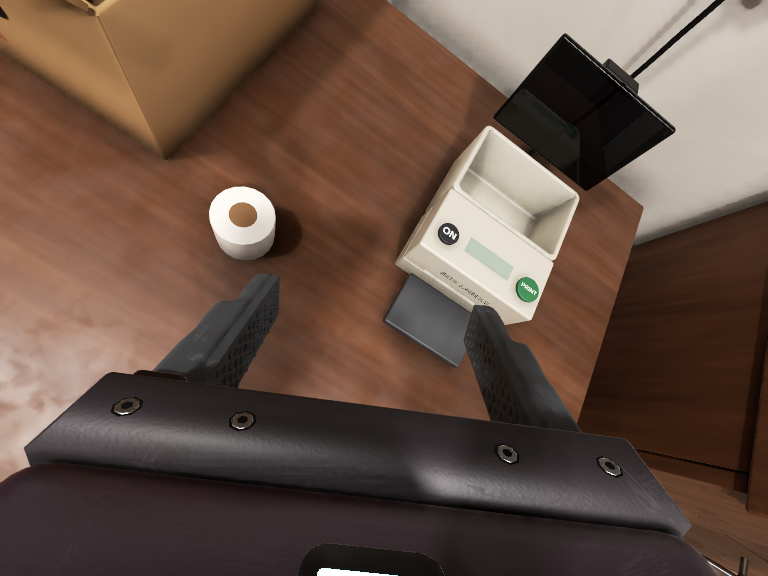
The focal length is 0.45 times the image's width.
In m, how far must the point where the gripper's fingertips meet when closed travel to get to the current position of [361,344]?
0.224

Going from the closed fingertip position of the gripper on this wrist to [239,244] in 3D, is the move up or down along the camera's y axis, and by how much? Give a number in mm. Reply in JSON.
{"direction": "up", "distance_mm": 48}

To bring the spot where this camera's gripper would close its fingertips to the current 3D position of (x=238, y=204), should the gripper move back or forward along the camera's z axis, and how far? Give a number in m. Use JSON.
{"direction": "forward", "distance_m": 0.159}

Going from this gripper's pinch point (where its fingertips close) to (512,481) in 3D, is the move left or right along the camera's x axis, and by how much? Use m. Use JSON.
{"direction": "right", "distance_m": 0.027}

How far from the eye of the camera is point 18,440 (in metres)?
0.282

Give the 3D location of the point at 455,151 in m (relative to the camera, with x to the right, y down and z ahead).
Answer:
(0.094, -0.179, 0.474)

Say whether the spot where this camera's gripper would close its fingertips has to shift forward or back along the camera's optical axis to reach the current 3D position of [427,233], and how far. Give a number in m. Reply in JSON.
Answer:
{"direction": "forward", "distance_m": 0.184}

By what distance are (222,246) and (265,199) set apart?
6.2 cm

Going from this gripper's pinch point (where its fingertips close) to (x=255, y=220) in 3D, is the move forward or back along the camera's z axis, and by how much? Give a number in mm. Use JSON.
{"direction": "forward", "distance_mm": 161}

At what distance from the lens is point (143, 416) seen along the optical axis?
0.210ft

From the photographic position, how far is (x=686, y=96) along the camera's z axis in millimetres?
447

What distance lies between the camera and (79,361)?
0.998ft

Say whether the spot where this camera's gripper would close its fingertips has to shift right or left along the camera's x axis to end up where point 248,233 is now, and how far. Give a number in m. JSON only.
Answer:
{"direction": "left", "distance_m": 0.116}

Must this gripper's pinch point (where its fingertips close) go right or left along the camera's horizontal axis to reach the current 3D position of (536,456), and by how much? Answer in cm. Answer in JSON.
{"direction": "right", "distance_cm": 3.4}

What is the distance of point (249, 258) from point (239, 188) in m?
0.069

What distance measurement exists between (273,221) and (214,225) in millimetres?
49

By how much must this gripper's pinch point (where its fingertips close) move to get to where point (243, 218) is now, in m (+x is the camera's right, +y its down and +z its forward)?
(-0.121, -0.071, 0.158)

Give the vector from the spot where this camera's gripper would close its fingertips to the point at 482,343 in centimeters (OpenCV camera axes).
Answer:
(4.3, 1.2, -2.0)

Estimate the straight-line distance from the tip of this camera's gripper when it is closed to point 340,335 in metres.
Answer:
0.221

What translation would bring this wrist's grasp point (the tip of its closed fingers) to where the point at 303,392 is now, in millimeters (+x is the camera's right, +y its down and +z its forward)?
(-75, 93, 190)
